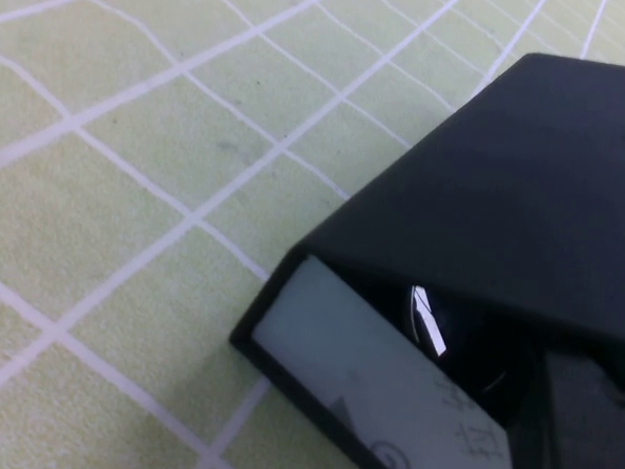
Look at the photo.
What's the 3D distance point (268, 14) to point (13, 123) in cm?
12 cm
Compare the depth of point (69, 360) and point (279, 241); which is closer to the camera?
Point (69, 360)
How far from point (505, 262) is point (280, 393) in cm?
6 cm
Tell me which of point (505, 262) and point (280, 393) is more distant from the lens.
Point (280, 393)
